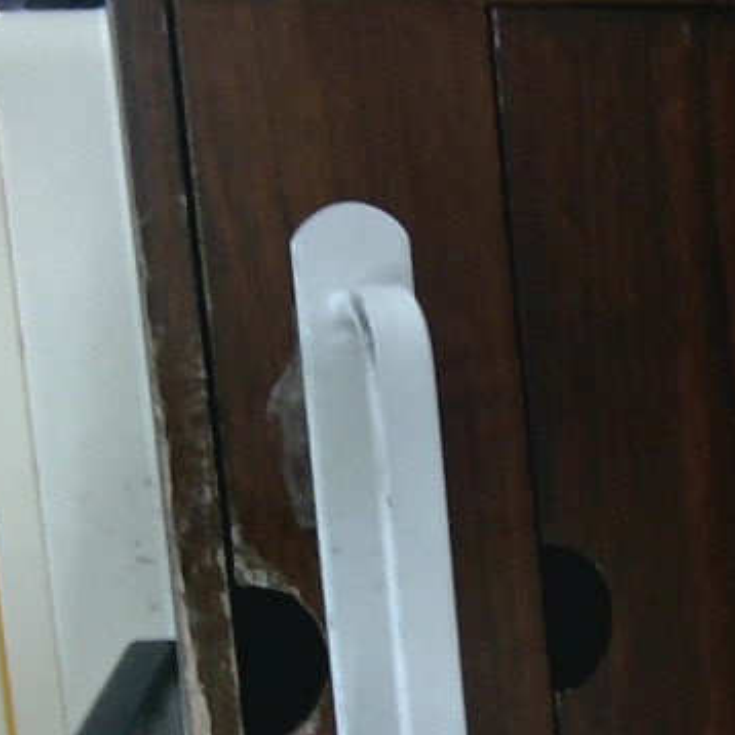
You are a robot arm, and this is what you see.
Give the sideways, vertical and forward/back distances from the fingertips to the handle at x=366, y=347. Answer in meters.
Left: 0.020m, up: 0.040m and forward: 0.057m

